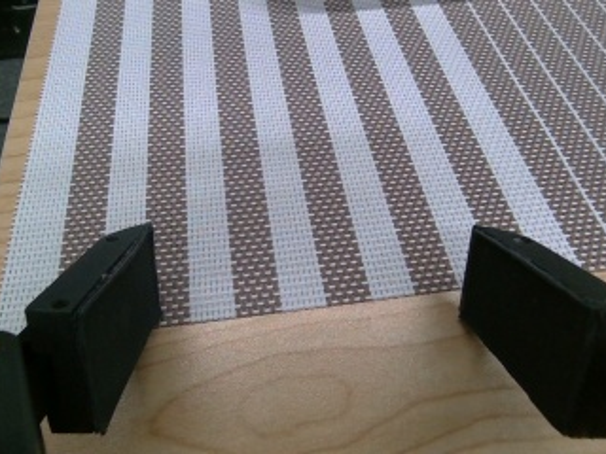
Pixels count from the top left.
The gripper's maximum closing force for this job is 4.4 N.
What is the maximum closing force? 4.4 N
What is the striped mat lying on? The striped mat is on a wooden surface.
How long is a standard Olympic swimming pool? 50 metres
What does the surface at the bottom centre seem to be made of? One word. Wood
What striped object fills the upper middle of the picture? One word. Placemat
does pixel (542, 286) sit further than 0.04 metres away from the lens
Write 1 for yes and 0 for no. 1
